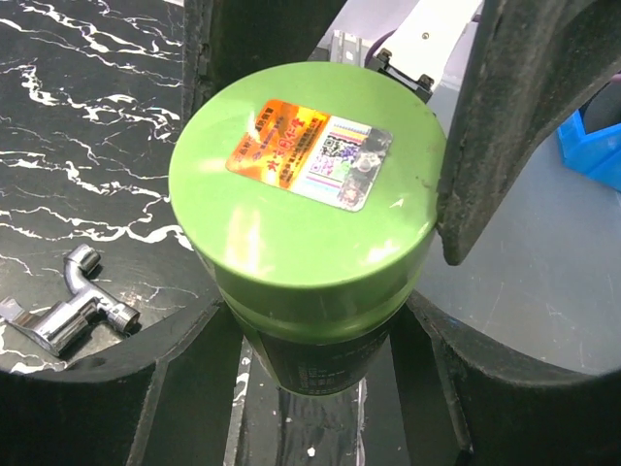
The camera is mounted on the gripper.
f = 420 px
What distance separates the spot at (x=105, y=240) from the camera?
14.9 inches
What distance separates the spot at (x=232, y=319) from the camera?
4.9 inches
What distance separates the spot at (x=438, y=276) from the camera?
18.4 inches
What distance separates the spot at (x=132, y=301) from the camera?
14.1 inches
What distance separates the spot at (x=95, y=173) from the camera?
16.3 inches
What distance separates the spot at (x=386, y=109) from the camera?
3.2 inches
